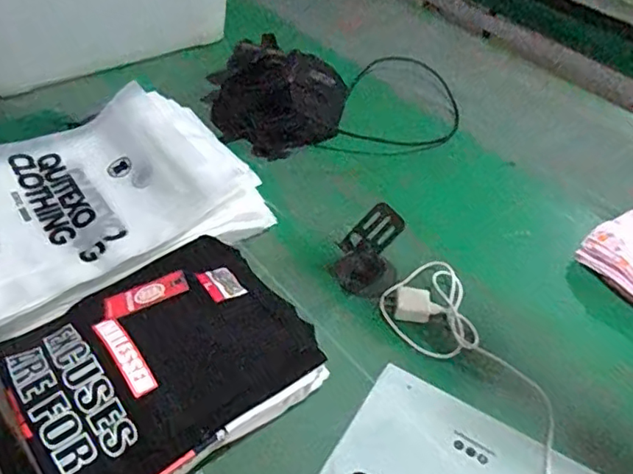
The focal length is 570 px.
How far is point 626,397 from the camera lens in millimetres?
742

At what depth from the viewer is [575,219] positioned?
35.67 inches

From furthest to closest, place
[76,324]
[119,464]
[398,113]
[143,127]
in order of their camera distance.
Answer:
[398,113], [143,127], [76,324], [119,464]

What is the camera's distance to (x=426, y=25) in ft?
5.28

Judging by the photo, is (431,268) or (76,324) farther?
(431,268)

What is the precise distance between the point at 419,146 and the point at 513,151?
0.18m

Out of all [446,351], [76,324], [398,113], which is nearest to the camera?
[76,324]

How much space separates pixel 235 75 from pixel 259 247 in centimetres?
39.0

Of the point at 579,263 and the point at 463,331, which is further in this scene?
the point at 579,263

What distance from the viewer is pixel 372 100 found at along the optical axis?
110.7cm

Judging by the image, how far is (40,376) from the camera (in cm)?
55.1

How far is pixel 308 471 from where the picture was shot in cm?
57.9

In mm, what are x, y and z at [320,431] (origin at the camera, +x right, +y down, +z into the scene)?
(4, 207, 609)

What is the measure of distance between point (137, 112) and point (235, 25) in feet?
1.77

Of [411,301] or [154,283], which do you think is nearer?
[154,283]

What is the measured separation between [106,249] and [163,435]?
0.28 metres

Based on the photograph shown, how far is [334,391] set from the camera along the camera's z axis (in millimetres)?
644

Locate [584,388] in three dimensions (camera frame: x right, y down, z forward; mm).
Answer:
(357, 203, 763)

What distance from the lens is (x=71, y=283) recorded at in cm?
69.3

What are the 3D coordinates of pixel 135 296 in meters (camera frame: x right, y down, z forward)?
(-0.199, 0.066, 0.628)

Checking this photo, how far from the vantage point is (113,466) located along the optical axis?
1.708ft

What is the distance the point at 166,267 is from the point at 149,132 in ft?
0.92

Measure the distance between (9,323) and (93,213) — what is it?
18.5cm
